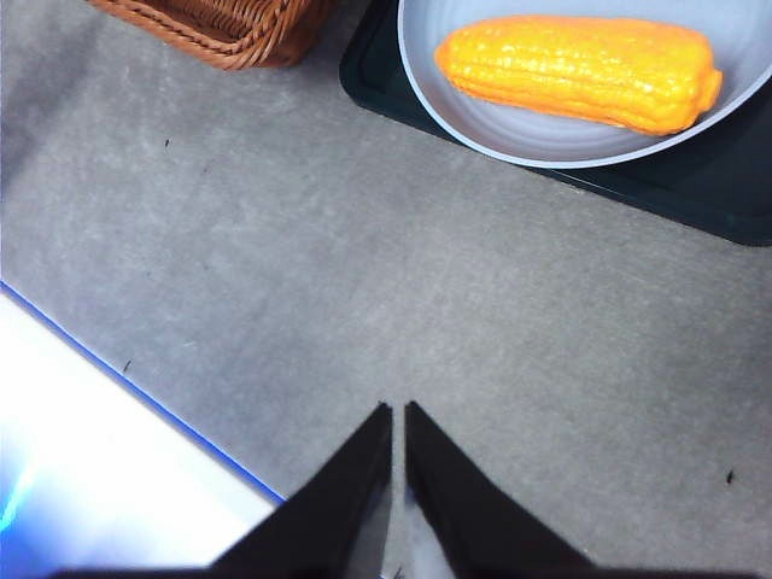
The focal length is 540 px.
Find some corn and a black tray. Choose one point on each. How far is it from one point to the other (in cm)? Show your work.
Corn: at (639, 75), depth ≈ 23.7 cm
Black tray: at (708, 183), depth ≈ 26.1 cm
Gap in the image plane ≈ 6.1 cm
Depth gap = 26.1 - 23.7 = 2.4 cm
Distance = √(gap in the image plane² + depth gap²) = √(6.1² + 2.4²) = 6.6 cm
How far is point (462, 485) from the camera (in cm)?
8.3
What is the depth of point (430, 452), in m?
0.094
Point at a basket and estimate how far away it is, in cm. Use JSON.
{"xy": [269, 24], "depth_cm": 30.6}
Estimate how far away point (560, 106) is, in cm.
26.3
